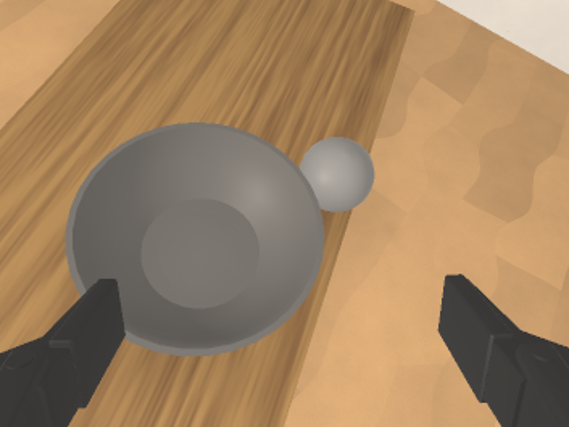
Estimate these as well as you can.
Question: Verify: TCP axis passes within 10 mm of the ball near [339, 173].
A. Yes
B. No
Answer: B.

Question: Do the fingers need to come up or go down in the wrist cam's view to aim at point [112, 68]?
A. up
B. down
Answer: A.

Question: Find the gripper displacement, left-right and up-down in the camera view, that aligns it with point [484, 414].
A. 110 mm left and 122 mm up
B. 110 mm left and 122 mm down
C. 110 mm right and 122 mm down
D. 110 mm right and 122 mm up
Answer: C.

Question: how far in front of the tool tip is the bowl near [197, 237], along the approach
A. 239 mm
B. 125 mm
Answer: B.

